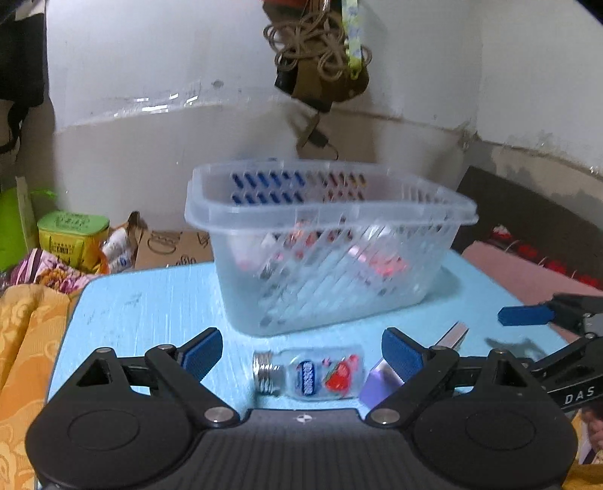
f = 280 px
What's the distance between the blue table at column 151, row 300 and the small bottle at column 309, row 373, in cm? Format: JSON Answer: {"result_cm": 19.9}
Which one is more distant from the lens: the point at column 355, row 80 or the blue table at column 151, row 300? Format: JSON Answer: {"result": "point at column 355, row 80"}
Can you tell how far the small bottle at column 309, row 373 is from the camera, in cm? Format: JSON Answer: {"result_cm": 18.8}
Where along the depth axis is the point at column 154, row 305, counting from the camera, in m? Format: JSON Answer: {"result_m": 0.275}
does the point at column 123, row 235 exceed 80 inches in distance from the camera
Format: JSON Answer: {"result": false}
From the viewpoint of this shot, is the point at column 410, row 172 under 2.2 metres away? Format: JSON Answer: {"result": true}
